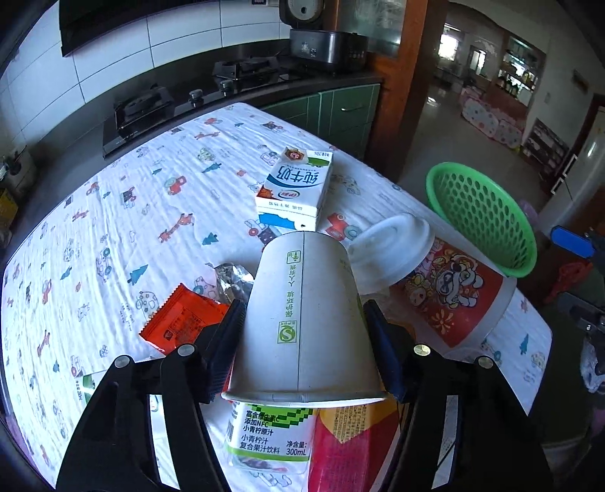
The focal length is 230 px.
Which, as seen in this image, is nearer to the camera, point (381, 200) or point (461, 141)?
point (381, 200)

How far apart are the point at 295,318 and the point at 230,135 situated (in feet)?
1.290

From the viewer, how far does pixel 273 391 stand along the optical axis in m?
0.064

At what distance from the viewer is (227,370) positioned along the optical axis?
7.8cm

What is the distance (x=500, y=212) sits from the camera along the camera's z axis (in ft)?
1.255

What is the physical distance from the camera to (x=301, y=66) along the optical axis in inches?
31.48

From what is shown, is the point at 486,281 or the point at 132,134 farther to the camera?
the point at 132,134

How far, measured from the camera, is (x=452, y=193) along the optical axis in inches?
17.44

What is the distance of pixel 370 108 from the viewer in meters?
0.926

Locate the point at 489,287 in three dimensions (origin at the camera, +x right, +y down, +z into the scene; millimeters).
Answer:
(138, 32, 131)

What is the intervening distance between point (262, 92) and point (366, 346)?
0.708 meters

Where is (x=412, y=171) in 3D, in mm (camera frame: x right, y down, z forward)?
(849, -573, 1630)

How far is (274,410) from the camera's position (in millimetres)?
113

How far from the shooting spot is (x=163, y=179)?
0.304 metres

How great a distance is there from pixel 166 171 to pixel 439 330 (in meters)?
0.413

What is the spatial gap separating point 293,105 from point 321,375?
0.767 metres

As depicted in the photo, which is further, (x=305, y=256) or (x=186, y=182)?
(x=186, y=182)
